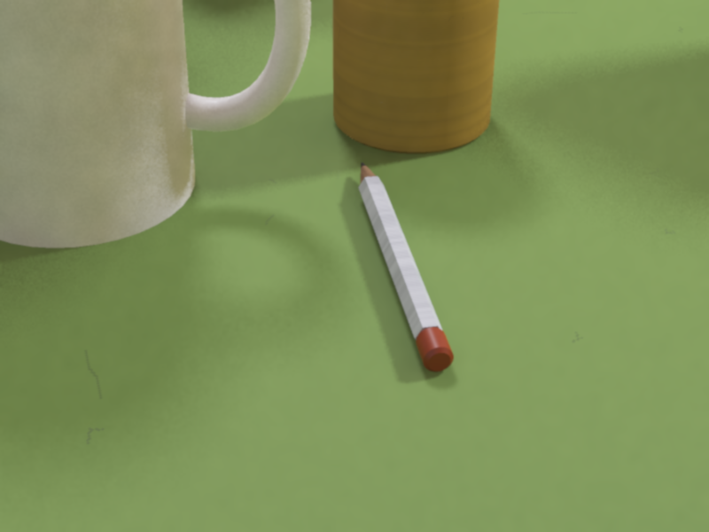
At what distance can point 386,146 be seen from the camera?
394 millimetres

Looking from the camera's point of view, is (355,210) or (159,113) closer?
(159,113)

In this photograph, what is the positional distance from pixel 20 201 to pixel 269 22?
0.174 m

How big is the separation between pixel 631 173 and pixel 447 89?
0.209ft

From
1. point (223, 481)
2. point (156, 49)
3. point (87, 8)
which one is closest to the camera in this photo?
point (223, 481)

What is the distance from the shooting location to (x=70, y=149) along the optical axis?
13.03 inches

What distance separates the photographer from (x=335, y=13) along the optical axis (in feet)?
1.272

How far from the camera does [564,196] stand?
373 mm

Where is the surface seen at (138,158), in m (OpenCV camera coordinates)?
(-0.061, -0.030, 0.343)

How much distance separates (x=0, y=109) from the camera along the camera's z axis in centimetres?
32.4

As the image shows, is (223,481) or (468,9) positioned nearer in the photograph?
(223,481)

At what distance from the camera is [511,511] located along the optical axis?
263 millimetres

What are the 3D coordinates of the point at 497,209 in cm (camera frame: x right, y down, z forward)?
(4.3, -1.7, 36.7)

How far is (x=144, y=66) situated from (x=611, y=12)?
23.4 cm

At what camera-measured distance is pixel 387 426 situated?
286 mm

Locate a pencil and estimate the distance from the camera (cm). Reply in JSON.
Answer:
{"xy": [405, 275], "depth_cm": 32.5}

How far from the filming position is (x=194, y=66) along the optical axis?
0.449 m
